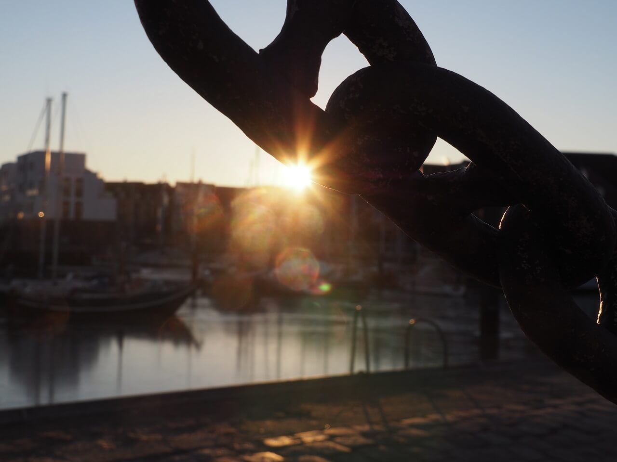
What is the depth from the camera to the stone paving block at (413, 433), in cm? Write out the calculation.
Edge pixels: (398, 431), (429, 434)
Physical span across the view ≈ 29.8 cm
Span in pixels = √((429 - 398)² + (434 - 431)²) = 31 px
Focal length ≈ 700 px
Distance = focal length · physical span / span in pixels = 700 · 29.8 / 31 = 672.9 cm
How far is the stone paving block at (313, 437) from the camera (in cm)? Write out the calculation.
Edge pixels: (296, 437), (326, 434)
Physical span across the view ≈ 28.9 cm
Span in pixels = √((326 - 296)² + (437 - 434)²) = 30 px
Distance = focal length · physical span / span in pixels = 700 · 28.9 / 30 = 674.3 cm
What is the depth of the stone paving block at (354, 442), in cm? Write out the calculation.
Edge pixels: (337, 443), (370, 438)
Physical span across the view ≈ 31.3 cm
Span in pixels = √((370 - 337)² + (443 - 438)²) = 33 px
Distance = focal length · physical span / span in pixels = 700 · 31.3 / 33 = 663.9 cm
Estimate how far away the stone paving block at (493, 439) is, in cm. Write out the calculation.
Edge pixels: (477, 439), (511, 441)
Physical span across the view ≈ 30.8 cm
Span in pixels = √((511 - 477)² + (441 - 439)²) = 34 px
Distance = focal length · physical span / span in pixels = 700 · 30.8 / 34 = 634.1 cm
